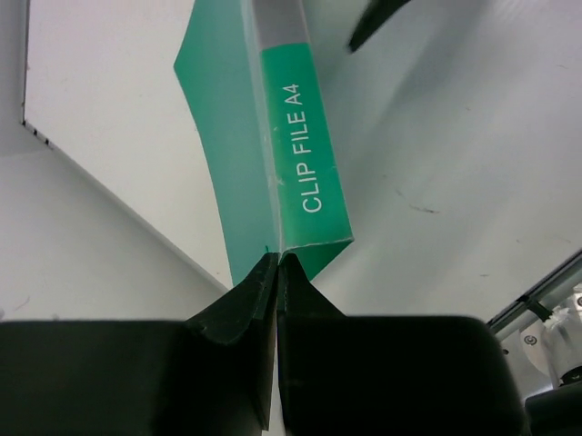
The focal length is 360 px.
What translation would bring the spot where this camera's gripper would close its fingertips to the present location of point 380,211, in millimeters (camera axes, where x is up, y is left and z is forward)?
(28, -94, 212)

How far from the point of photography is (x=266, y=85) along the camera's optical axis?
0.13 metres

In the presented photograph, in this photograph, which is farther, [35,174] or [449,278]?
[35,174]

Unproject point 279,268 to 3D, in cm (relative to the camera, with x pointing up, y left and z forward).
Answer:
(-1.6, 0.5, 12.6)

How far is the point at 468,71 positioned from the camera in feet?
0.94

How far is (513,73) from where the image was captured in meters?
0.28

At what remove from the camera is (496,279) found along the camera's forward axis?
0.34 m

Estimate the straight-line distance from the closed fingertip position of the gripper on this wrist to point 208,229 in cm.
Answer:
34.3

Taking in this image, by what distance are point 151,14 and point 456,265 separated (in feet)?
1.41

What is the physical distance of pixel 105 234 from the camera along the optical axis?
0.62m

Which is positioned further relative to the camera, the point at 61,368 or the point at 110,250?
the point at 110,250

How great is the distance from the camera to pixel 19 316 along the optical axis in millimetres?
465

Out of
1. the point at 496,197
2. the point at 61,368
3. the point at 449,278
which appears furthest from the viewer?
the point at 449,278

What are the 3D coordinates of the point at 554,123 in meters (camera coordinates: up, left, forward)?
(0.078, -0.205, 0.276)

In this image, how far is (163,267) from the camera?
0.62 m

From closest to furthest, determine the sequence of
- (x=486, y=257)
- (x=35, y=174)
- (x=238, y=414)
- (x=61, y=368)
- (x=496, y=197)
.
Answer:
(x=61, y=368) → (x=238, y=414) → (x=496, y=197) → (x=486, y=257) → (x=35, y=174)

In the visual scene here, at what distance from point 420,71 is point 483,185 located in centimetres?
11.4

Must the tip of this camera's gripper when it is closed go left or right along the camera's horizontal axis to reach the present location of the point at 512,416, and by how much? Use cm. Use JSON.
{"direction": "right", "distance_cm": 2.5}

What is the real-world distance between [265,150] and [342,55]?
240 millimetres

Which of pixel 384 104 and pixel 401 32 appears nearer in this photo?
pixel 401 32

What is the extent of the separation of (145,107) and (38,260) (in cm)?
29.7

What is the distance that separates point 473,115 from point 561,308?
0.18m

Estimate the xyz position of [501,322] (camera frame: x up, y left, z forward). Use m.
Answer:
(-0.098, -0.203, 0.343)

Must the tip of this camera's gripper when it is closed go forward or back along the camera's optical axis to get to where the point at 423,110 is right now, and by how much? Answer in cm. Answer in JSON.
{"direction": "forward", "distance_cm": 16.3}

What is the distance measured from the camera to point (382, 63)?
12.37 inches

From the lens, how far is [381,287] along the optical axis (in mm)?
392

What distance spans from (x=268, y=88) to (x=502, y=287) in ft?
1.02
